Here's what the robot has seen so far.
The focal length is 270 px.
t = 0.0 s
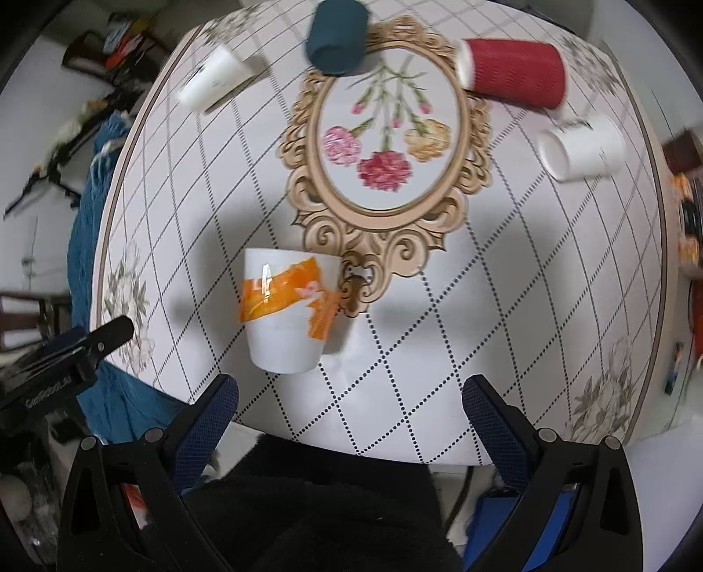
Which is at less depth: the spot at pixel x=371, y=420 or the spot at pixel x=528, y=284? the spot at pixel x=528, y=284
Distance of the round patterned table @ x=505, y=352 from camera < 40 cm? yep
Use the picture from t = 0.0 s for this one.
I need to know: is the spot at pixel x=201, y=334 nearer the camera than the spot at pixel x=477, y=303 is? nope
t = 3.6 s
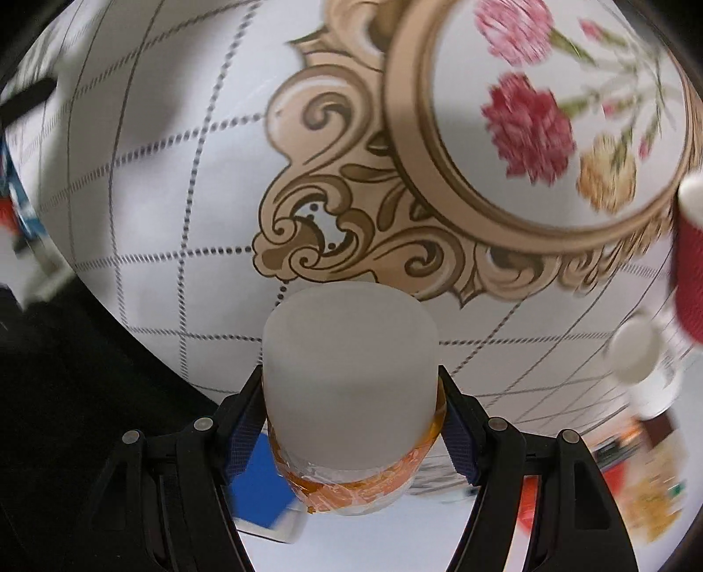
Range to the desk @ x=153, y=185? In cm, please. 12.1 cm
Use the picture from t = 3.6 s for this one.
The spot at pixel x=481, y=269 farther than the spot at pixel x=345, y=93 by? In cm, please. 4.3 cm
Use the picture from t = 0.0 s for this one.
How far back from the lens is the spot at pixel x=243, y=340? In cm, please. 27.2 cm
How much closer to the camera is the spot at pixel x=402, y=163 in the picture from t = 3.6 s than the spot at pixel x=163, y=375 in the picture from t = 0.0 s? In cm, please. 19.2 cm
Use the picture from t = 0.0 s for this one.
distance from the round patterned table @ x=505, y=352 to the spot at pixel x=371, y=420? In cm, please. 15.0 cm
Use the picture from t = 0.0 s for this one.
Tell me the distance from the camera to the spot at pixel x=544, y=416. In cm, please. 22.2 cm
